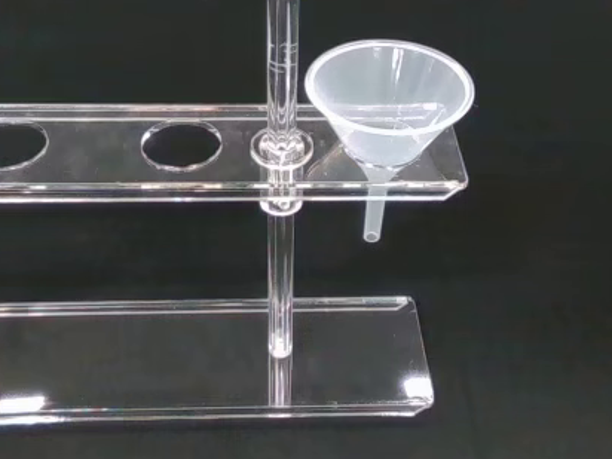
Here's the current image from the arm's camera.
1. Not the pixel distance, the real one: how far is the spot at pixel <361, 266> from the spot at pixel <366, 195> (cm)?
approx. 21.4 cm
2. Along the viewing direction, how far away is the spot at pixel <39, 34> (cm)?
approx. 92.4 cm
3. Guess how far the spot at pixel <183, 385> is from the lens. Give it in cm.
approx. 60.8 cm
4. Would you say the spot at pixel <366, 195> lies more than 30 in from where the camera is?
no
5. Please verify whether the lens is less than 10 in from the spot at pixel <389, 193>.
no
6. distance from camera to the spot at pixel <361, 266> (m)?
approx. 0.697 m
